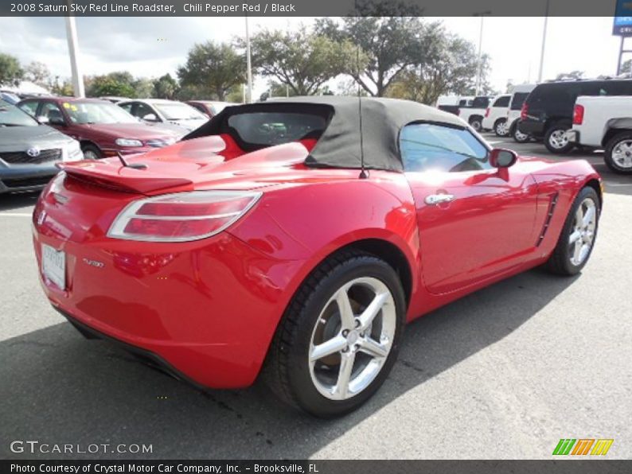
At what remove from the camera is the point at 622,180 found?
9.12 meters

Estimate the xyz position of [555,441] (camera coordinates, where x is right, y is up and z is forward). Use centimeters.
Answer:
(102, -87, 206)

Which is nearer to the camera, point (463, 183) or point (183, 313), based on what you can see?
point (183, 313)

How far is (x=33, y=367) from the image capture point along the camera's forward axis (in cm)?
253

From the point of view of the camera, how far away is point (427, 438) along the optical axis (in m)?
2.06

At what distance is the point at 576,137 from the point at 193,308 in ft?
36.3

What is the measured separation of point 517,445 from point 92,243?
192 cm

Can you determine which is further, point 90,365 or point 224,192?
point 90,365

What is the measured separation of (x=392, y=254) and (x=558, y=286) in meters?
2.15

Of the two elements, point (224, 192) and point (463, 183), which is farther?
point (463, 183)

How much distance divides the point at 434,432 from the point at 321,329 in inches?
26.1

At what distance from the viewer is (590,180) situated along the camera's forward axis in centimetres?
393

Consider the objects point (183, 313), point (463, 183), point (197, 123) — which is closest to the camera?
point (183, 313)

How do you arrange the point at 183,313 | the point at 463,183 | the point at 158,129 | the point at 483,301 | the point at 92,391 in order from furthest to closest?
1. the point at 158,129
2. the point at 483,301
3. the point at 463,183
4. the point at 92,391
5. the point at 183,313

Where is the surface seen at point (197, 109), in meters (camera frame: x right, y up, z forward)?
(-3.34, 3.59, 13.59)

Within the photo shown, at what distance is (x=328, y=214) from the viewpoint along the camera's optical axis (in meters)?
1.98

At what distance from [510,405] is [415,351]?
620 millimetres

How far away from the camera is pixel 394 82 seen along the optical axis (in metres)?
42.9

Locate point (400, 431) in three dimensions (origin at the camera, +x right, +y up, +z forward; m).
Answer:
(0.37, -0.85, 2.11)

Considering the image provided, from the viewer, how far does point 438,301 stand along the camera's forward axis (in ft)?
9.01

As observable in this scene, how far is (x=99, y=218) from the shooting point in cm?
189

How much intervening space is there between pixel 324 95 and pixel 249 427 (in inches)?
90.3

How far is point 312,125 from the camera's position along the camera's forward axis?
109 inches
